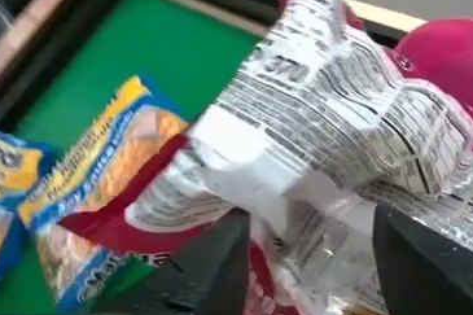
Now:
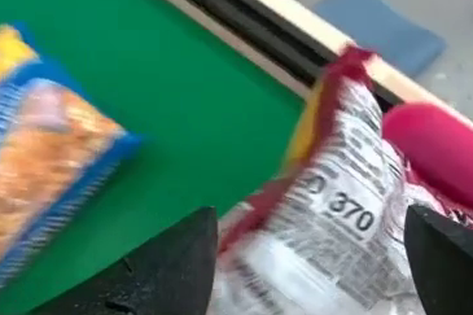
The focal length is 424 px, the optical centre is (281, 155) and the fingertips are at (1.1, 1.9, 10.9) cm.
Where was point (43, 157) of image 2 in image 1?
[140, 160]
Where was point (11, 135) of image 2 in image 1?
[120, 148]
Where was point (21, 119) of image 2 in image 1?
[128, 135]
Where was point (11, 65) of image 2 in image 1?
[130, 100]
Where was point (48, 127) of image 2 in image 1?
[145, 137]
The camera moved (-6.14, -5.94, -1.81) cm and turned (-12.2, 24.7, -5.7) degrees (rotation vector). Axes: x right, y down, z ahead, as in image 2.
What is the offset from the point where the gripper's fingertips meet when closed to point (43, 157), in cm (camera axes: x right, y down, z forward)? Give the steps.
Match in image 1: (140, 160)
Lens distortion: small
With the camera's turn undone = (140, 160) rotated by (12.2, -24.7, 5.7) degrees = (-119, 24)
Parallax in x = -119 − 43 = -162 px
Pixels from centre = -119 − 281 = -400 px
Depth = (focal length × move right − pixels from centre × move ahead) ÷ parallax = (424 × (-6.14) − (-400) × (-1.81)) ÷ (-162) = (-2603.36 − 724) ÷ (-162) = -3327.36 ÷ (-162) = 20.5 cm
Right of the camera = (x − centre x) × depth ÷ focal length = (43 − 281) × 20.5 ÷ 424 = -11.5 cm
Down from the camera = (y − centre y) × depth ÷ focal length = (157 − 155) × 20.5 ÷ 424 = 0.1 cm
From the fingertips = (right, down, depth) − fingertips = (-11.5, 0.1, 20.5) − (1.1, 1.9, 10.9) = (-12.6, -1.8, 9.6) cm
Would closing now pinch that exact spot? no
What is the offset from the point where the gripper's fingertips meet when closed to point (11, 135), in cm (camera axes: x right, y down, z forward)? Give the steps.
Match in image 1: (120, 148)
Lens distortion: small
With the camera's turn undone = (120, 148) rotated by (12.2, -24.7, 5.7) degrees = (-156, 2)
Parallax in x = -156 − 11 = -167 px
Pixels from centre = -156 − 281 = -437 px
Depth = (focal length × move right − pixels from centre × move ahead) ÷ parallax = (424 × (-6.14) − (-437) × (-1.81)) ÷ (-167) = (-2603.36 − 790.97) ÷ (-167) = -3394.33 ÷ (-167) = 20.3 cm
Right of the camera ≈ -13.1 cm
Down from the camera ≈ -1.0 cm
From the fingertips = (right, down, depth) − fingertips = (-13.1, -1.0, 20.3) − (1.1, 1.9, 10.9) = (-14.2, -2.9, 9.4) cm
Would closing now pinch that exact spot? no
